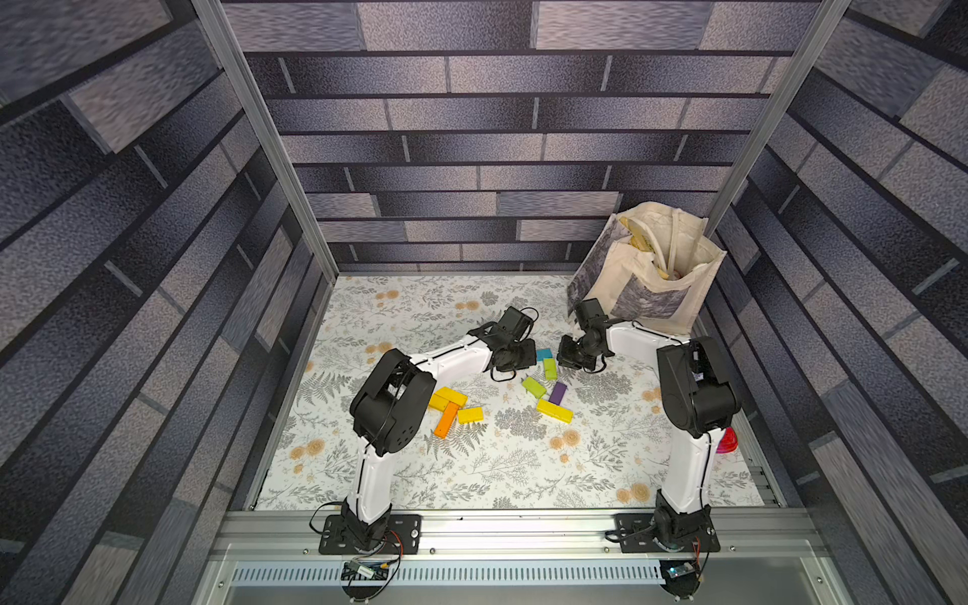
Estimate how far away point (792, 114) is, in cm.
82.1
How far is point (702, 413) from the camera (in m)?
0.534
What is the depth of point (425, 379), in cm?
52.5
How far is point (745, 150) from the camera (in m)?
0.923
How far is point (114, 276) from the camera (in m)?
0.536
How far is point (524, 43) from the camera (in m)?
0.774
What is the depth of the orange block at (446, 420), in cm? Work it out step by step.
Opposite edges: (438, 437), (455, 403)
Actual span ~ 9.0 cm
Apparent span = sqrt((455 - 438)**2 + (437 - 403)**2) = 38 px
Focal length ~ 370 px
Distance = focal length * actual span / apparent span = 370 * 9.0 / 38 = 87.6 cm
